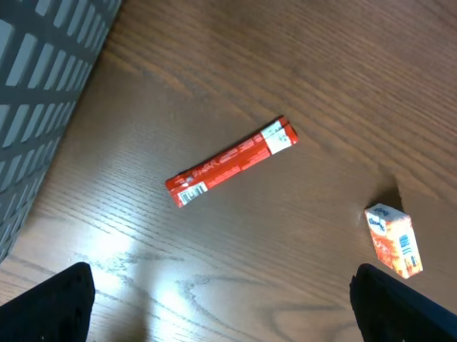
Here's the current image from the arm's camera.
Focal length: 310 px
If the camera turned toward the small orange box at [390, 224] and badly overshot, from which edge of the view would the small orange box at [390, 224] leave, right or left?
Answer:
Left.
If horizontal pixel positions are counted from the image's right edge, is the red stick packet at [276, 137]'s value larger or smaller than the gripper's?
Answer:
Smaller.
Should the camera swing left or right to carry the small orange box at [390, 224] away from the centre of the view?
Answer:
Left.
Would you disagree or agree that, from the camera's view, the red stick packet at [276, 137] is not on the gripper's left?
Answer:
Agree.
